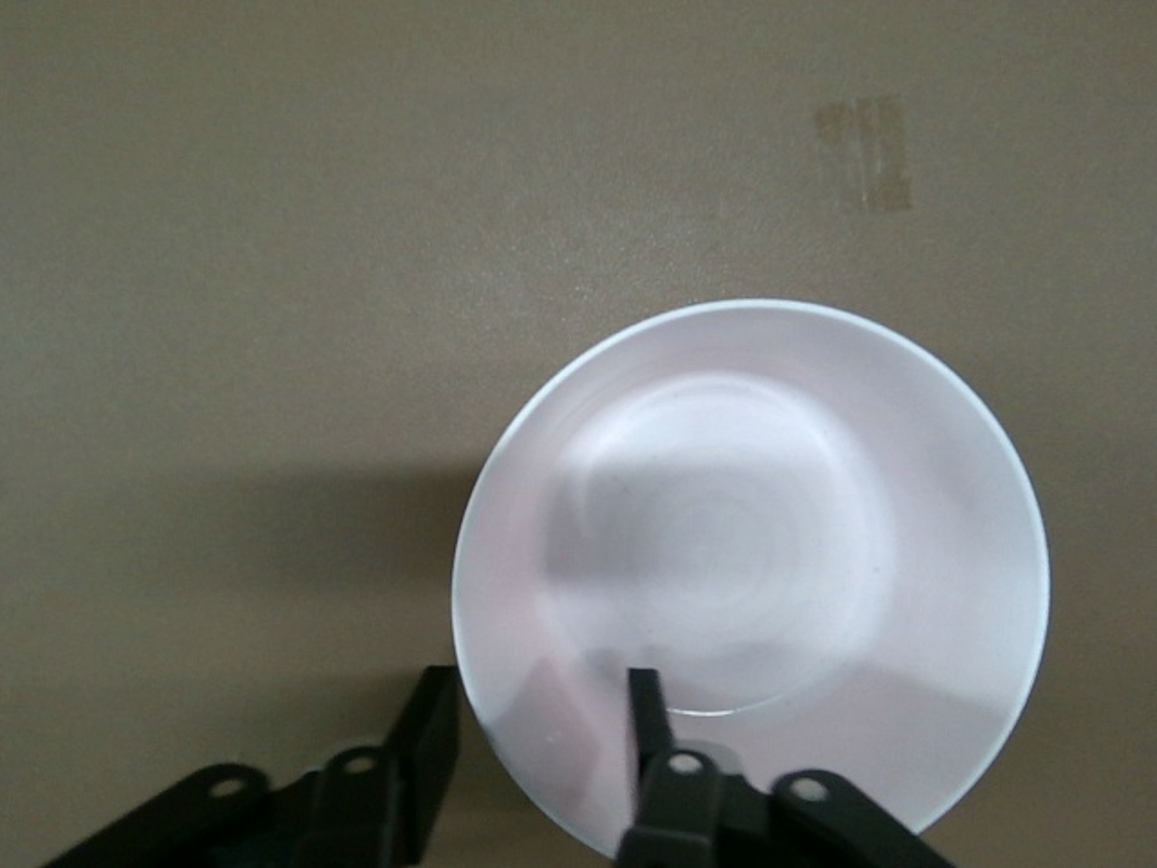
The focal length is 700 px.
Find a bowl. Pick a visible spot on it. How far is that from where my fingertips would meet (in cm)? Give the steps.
Where the fingertips would meet: pixel (540, 706), depth ~ 16.4 cm
Bowl: pixel (760, 545), depth ~ 17.9 cm
Forward = object depth - fingertip depth = 17.9 - 16.4 = 1.5 cm
Right of the fingertips ~ 5.5 cm
Down from the fingertips ~ -3.6 cm
Total distance = sqrt(forward**2 + right**2 + down**2) = sqrt(1.5**2 + 5.5**2 + (-3.6)**2) = 6.7 cm
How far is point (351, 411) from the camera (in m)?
0.178
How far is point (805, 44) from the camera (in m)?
0.175
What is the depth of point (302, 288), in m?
0.175
